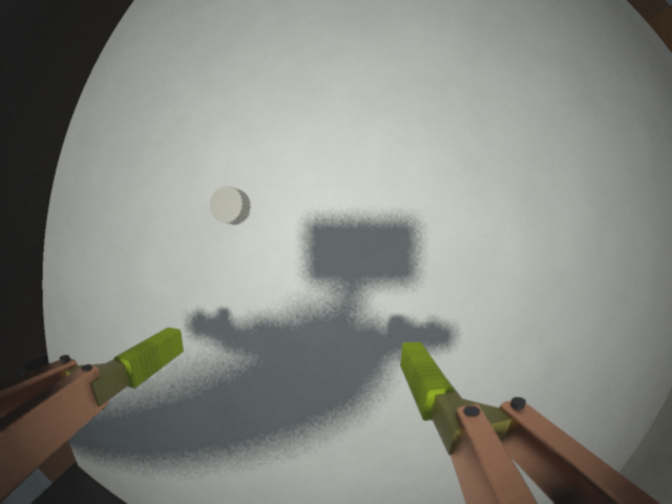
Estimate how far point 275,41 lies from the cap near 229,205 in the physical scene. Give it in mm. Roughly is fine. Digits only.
124
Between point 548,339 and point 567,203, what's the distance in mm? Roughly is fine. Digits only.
106
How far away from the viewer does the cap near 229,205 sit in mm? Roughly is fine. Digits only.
150
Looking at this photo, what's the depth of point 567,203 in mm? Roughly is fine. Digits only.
154
